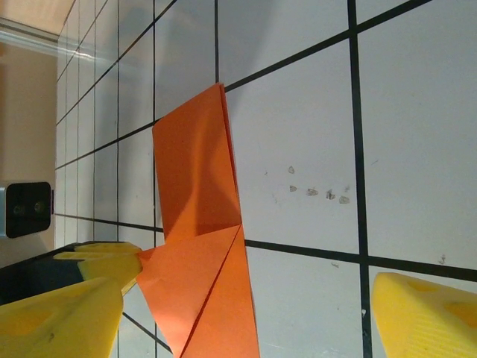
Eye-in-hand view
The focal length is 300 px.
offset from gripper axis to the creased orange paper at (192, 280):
3.4 centimeters left / 8.1 centimeters down
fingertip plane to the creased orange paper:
8.6 centimeters
